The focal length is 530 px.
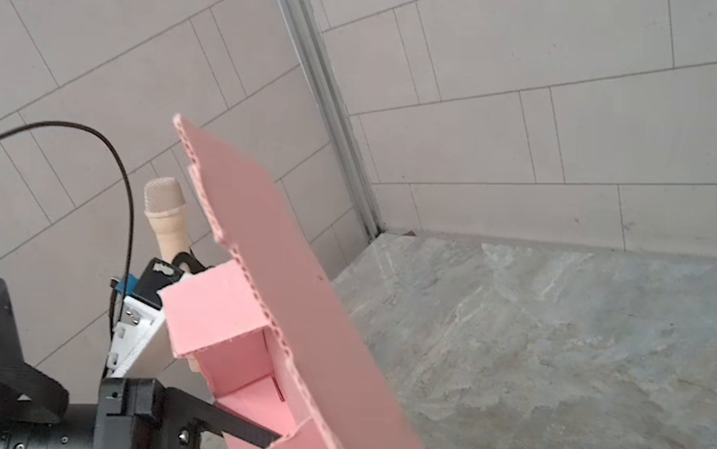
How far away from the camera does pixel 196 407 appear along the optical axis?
0.283 metres

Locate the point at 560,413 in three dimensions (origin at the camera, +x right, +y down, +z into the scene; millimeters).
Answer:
(184, 171, 543)

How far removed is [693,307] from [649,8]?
28.1cm

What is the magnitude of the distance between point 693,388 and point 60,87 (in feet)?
2.412

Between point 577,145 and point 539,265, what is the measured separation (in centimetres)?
14.5

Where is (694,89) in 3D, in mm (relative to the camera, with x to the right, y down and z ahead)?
(323, -121, 623)

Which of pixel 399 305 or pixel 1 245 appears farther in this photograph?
pixel 399 305

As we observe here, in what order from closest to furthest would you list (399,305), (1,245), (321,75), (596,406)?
(596,406), (1,245), (399,305), (321,75)

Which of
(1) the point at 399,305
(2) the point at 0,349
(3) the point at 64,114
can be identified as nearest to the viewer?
(2) the point at 0,349

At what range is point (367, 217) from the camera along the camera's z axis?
3.306ft

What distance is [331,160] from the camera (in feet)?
3.151

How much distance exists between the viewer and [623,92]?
664 mm

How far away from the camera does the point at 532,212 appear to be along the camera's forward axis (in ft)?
2.660

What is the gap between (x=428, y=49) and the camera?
0.781m

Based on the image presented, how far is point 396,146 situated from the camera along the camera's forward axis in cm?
90.5

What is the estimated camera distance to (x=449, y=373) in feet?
2.065

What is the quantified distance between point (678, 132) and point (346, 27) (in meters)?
0.446

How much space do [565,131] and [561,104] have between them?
0.107 ft

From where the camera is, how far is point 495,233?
0.867m

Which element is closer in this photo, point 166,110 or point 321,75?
point 166,110

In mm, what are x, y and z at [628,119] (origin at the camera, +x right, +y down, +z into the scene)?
(287, -103, 675)

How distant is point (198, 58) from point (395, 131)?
0.324 metres

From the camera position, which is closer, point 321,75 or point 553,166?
point 553,166
